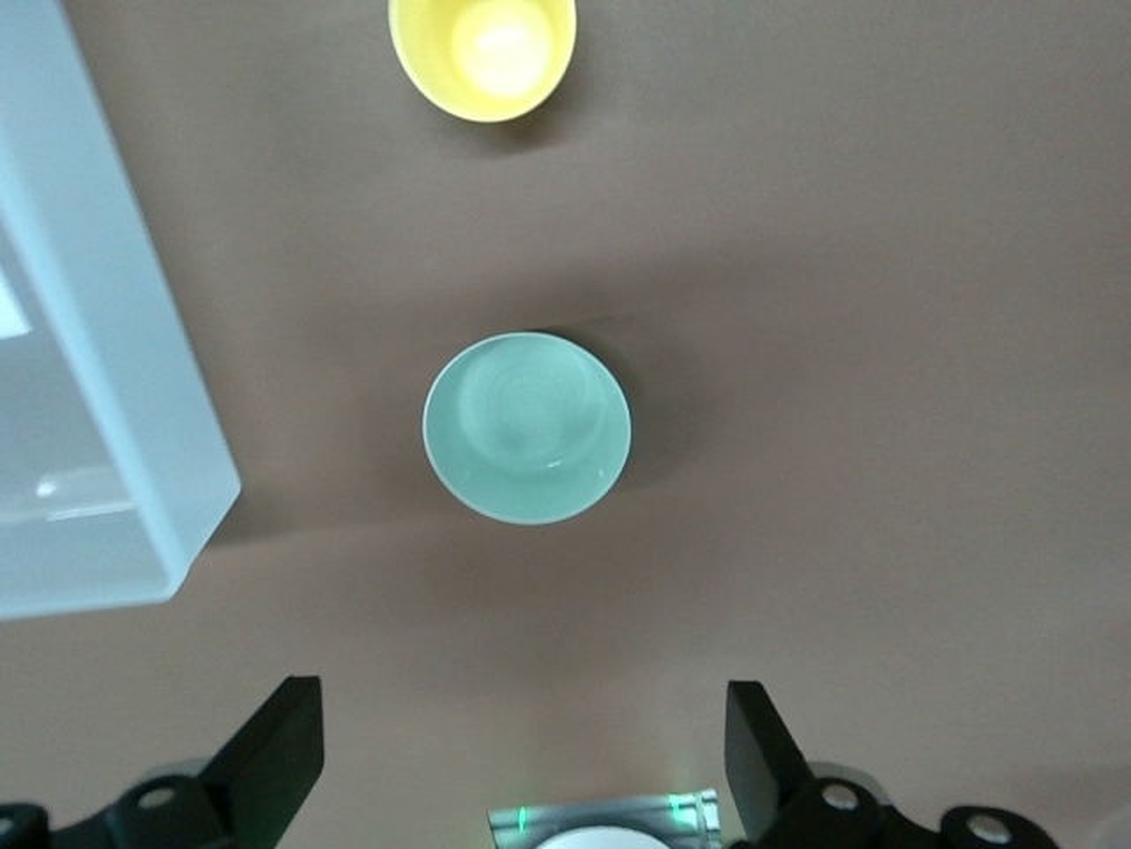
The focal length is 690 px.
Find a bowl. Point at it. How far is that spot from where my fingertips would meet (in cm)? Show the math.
Where the fingertips would meet: at (528, 691), depth: about 16.4 cm
Bowl: at (527, 425), depth: about 44.4 cm
Forward = object depth - fingertip depth = 44.4 - 16.4 = 28.0 cm
Right of the fingertips: about -1.8 cm
Down from the fingertips: about -6.7 cm
Total distance = sqrt(forward^2 + right^2 + down^2) = sqrt(28.0^2 + (-1.8)^2 + (-6.7)^2) = 28.8 cm
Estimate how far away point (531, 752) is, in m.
0.562
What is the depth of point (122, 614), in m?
0.506
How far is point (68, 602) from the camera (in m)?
0.378
